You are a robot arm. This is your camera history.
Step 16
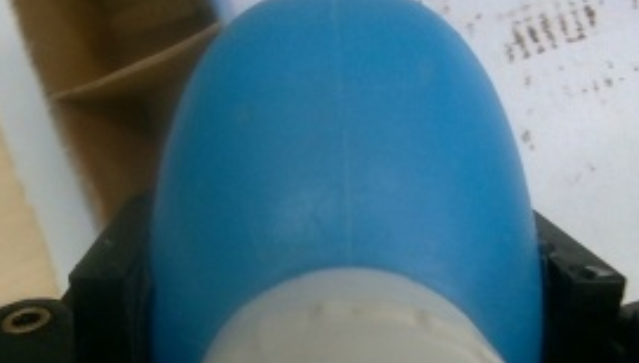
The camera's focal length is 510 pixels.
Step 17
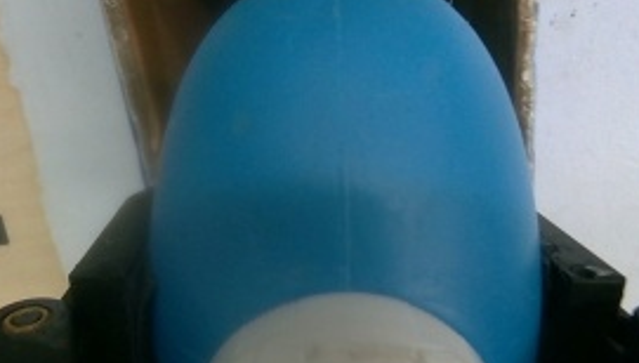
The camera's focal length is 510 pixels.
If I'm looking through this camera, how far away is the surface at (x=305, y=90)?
about 73 millimeters

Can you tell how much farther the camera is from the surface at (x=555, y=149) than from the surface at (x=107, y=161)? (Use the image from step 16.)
about 139 millimeters

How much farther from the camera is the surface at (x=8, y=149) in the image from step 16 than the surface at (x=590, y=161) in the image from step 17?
115 millimeters

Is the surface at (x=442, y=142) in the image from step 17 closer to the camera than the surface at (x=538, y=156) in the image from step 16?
yes

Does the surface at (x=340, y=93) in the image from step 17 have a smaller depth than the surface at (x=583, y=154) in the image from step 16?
yes

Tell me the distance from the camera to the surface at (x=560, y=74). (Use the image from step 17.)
about 290 millimeters

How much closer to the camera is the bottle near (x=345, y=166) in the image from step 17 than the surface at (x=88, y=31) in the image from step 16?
269 millimeters

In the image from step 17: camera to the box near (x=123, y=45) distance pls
about 122 millimeters

